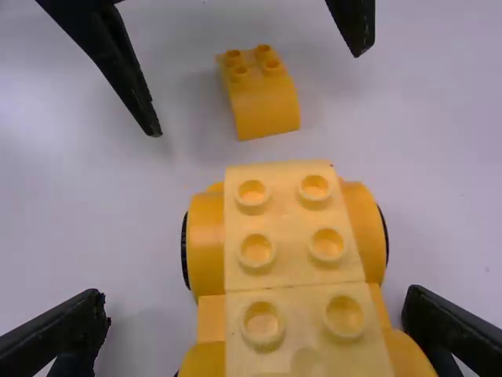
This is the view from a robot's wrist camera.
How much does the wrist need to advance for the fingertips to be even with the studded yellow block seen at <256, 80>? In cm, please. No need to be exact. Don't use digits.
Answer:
nine centimetres
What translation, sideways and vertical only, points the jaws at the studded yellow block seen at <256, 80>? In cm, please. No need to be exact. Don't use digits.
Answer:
zero centimetres right; six centimetres up
